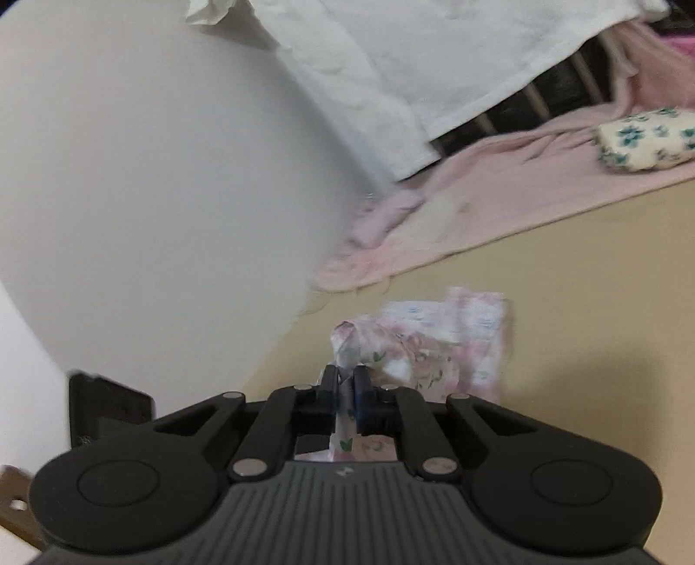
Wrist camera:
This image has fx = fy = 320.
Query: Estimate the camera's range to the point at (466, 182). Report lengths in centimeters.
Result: 50.8 cm
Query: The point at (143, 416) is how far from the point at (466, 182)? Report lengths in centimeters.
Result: 55.9 cm
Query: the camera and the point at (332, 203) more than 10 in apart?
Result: Yes
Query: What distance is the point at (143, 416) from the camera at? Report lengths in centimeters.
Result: 22.3 cm
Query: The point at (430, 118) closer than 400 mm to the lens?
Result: No
